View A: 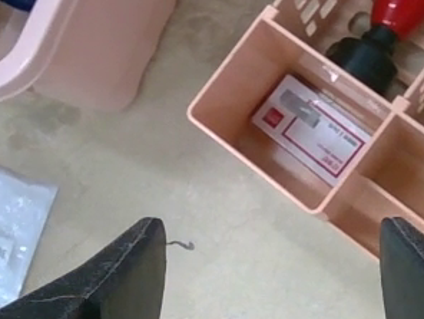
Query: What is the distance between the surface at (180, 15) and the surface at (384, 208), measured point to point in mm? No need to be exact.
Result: 187
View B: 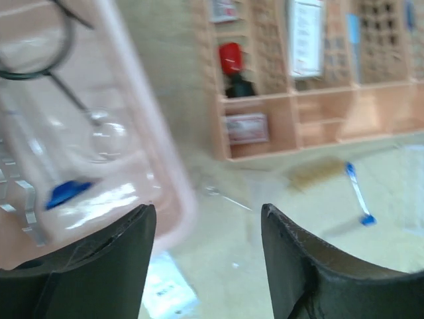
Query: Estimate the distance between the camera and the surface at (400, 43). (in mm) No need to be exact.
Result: 343
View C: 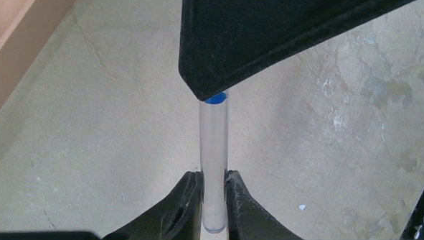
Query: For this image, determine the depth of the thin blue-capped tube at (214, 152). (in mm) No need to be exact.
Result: 131
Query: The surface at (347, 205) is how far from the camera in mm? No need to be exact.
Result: 267
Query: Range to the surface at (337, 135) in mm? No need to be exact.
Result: 267
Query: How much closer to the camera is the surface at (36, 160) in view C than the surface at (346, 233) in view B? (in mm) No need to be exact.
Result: 158
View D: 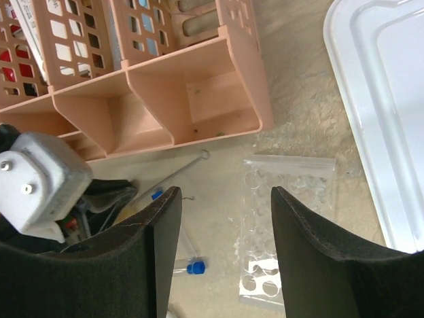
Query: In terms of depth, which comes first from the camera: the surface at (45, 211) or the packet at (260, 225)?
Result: surface at (45, 211)
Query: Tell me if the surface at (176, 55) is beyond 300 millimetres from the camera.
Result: No
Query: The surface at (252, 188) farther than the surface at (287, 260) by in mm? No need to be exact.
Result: 175
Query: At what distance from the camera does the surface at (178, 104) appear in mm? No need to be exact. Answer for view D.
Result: 280
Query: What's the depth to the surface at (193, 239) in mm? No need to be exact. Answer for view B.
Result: 375
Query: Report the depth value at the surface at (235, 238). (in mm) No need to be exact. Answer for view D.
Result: 298
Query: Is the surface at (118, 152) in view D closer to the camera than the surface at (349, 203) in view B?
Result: Yes
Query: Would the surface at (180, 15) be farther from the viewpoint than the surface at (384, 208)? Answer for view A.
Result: Yes
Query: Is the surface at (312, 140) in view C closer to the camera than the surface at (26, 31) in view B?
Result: Yes
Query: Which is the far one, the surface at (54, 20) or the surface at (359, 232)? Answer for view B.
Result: surface at (359, 232)
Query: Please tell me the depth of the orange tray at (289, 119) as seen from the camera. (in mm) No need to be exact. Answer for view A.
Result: 368
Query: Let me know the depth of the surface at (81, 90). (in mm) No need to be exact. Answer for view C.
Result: 258
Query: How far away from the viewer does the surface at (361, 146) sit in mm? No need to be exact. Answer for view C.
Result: 268
